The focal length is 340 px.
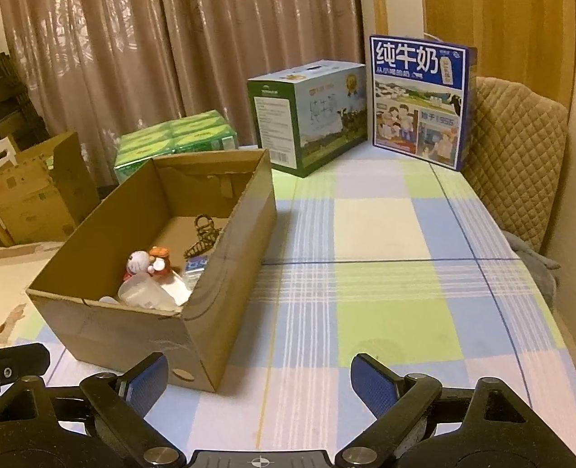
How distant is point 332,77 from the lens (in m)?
0.655

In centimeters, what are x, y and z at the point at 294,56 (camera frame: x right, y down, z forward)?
(4.3, -82.5, 141.9)

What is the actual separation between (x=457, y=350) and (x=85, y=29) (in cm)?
194.0

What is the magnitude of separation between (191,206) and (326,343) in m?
0.360

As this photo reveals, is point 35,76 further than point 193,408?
Yes

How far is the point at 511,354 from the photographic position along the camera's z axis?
0.322 m

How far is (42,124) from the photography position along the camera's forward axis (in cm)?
158.7

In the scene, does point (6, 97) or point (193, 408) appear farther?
point (6, 97)

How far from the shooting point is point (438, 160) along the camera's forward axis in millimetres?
704

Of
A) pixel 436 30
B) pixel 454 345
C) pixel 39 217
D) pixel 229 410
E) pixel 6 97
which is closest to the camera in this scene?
pixel 229 410

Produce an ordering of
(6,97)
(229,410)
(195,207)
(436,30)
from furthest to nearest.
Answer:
(6,97)
(436,30)
(195,207)
(229,410)

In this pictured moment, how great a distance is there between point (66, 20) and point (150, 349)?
186.2 cm

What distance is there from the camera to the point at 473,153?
29.47 inches

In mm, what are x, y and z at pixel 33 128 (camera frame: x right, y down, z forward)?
(-1493, -695, 1539)

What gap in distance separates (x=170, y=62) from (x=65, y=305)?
1.499 m

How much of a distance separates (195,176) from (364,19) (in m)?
1.221

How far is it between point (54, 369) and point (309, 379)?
0.336 metres

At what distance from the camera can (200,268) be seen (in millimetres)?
428

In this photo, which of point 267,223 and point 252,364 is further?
point 267,223

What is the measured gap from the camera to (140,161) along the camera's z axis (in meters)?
0.639

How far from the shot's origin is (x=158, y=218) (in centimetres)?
57.5

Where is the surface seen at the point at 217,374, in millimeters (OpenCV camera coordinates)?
(-72, 145, 324)

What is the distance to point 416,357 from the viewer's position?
34.1cm
